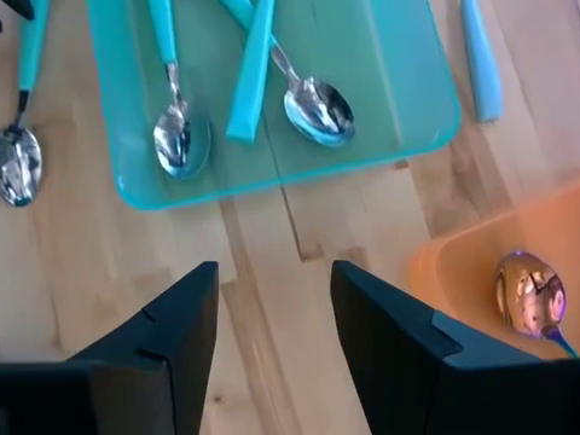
Would the centre of the photo get closer to the orange tray located at column 564, row 227 if the orange tray located at column 564, row 227 were nudged slightly leftward? -> yes
To separate the pale blue handle located at column 483, row 67 from the teal handle located at column 33, row 29 by inserting the gripper between them, on which side of the pale blue handle located at column 483, row 67 does it enter in the image, right or left? -> left
To push the teal handle located at column 33, row 29 off the nearer of the photo's left and right edges, which side of it do I poke, right or left? -> right
Seen from the camera, would moving rightward make the gripper's sideways miss of the pale blue handle located at column 483, row 67 worse? -> no
If I poke the orange tray located at column 564, row 227 on its left side, will it slide toward the centre of the photo? -> no
